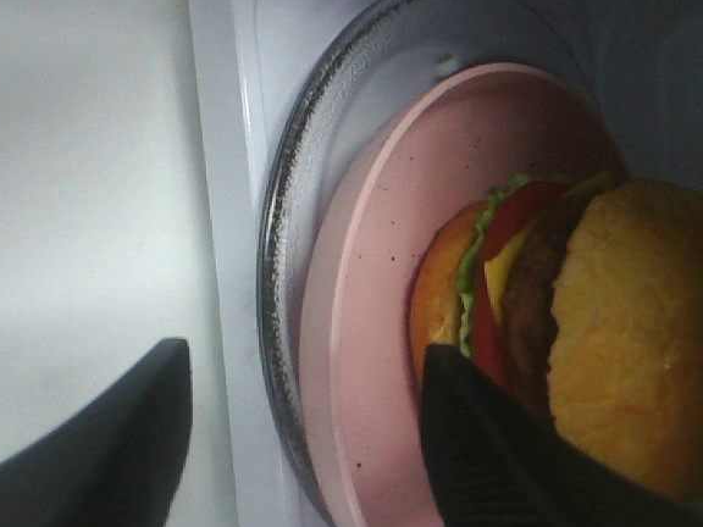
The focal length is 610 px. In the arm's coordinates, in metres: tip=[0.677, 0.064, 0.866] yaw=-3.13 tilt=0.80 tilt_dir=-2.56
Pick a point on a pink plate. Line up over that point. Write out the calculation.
Pink plate: pixel (398, 237)
Spot straight below the gripper: (78, 326)
Offset right in the picture ~ 0.081 m
Offset up in the picture ~ 0.030 m
Picture right, in the arm's axes = (cos(yaw), sin(yaw)) = (cos(-3.13), sin(-3.13)) = (-1.000, -0.012)
Picture up, in the arm's axes = (-sin(yaw), cos(yaw)) = (0.012, -1.000)
Move = offset right * picture right + offset up * picture up = 0.081 * (-1.000, -0.012) + 0.030 * (0.012, -1.000) = (-0.081, -0.031) m
Goal = tip + move = (0.677, 0.064) + (-0.081, -0.031) = (0.596, 0.033) m
Distance to move = sqrt((-0.081)**2 + (-0.031)**2) = 0.087 m
Already lined up (within 0.02 m)? 0.087 >= 0.02, so no
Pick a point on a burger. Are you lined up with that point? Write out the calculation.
Burger: pixel (616, 322)
Spot straight below the gripper: (78, 326)
Offset right in the picture ~ 0.080 m
Offset up in the picture ~ 0.008 m
Picture right, in the arm's axes = (cos(yaw), sin(yaw)) = (cos(-3.13), sin(-3.13)) = (-1.000, -0.012)
Picture up, in the arm's axes = (-sin(yaw), cos(yaw)) = (0.012, -1.000)
Move = offset right * picture right + offset up * picture up = 0.080 * (-1.000, -0.012) + 0.008 * (0.012, -1.000) = (-0.080, -0.009) m
Goal = tip + move = (0.677, 0.064) + (-0.080, -0.009) = (0.597, 0.055) m
Distance to move = sqrt((-0.080)**2 + (-0.009)**2) = 0.081 m
Lined up (within 0.02 m)? 0.081 >= 0.02, so no
